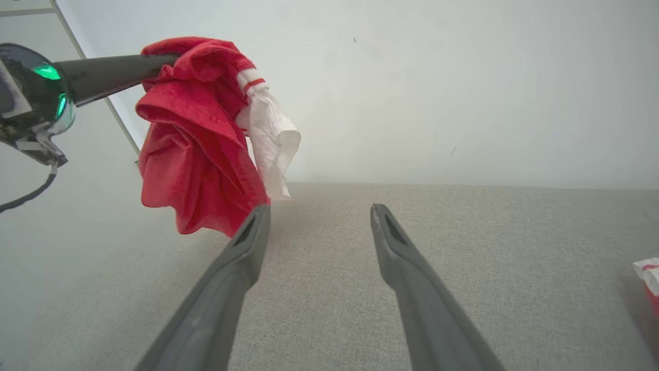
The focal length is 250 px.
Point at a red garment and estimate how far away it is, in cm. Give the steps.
Position in the image: (197, 170)
Edges: (191, 37), (207, 227)
Size in pixels = √((207 - 191)² + (227 - 37)²) = 191 px
Actual size ≈ 17.7 cm
Depth = focal length · actual size / size in pixels = 250 · 17.7 / 191 = 23.2 cm
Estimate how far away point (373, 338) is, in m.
0.220
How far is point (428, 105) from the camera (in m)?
0.497
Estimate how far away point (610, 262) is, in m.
0.232
